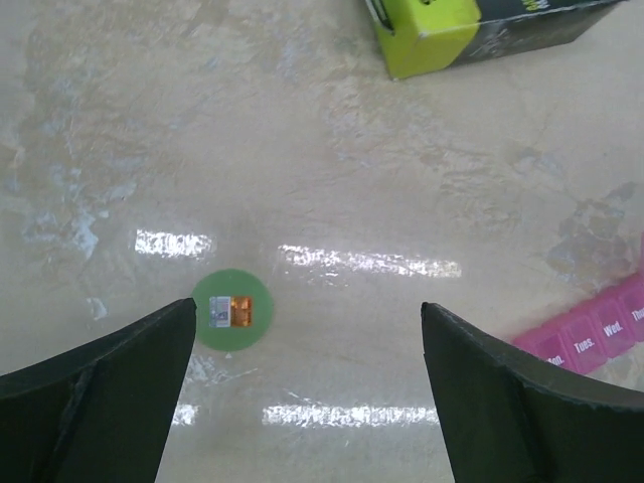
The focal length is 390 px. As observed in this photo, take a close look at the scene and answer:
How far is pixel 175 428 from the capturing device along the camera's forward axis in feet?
0.77

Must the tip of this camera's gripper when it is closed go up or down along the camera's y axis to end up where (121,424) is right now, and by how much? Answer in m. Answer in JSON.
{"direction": "down", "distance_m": 0.019}

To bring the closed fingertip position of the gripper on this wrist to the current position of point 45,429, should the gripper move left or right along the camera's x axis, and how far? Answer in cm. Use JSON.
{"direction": "left", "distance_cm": 4.1}

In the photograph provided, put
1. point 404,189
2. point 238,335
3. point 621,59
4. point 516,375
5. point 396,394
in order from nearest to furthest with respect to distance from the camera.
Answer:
point 516,375 < point 238,335 < point 396,394 < point 404,189 < point 621,59

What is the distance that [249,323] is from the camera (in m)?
0.23

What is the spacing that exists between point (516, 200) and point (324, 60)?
18.2cm

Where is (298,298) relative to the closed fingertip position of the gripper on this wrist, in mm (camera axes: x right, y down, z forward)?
(-12, 11, 112)

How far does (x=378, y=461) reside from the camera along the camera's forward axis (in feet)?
0.84

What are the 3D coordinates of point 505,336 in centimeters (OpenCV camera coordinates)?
(13.1, 6.8, 28.9)

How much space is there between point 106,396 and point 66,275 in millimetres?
181

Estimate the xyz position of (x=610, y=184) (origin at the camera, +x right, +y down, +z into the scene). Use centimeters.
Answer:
(23.9, -5.1, 32.8)

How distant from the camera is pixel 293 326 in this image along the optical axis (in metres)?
0.26

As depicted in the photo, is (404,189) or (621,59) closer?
(404,189)

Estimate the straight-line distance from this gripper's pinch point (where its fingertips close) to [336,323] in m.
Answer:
0.12

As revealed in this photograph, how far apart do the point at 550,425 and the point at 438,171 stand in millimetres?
251

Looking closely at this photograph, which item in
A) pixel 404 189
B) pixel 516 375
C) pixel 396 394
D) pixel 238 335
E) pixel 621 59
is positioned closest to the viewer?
pixel 516 375

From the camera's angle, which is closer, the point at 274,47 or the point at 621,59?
the point at 274,47

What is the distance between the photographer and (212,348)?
22.8 centimetres

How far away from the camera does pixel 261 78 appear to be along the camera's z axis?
274 mm

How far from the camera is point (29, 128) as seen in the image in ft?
0.78

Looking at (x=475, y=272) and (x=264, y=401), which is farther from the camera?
(x=475, y=272)

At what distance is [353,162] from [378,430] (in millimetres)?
184

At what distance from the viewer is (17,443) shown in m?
0.06

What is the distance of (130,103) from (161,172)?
0.165 ft

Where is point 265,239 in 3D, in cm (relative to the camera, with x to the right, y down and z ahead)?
(-4.2, -0.3, 26.0)

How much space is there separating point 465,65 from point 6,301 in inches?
13.98

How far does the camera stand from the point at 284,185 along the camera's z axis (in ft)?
0.88
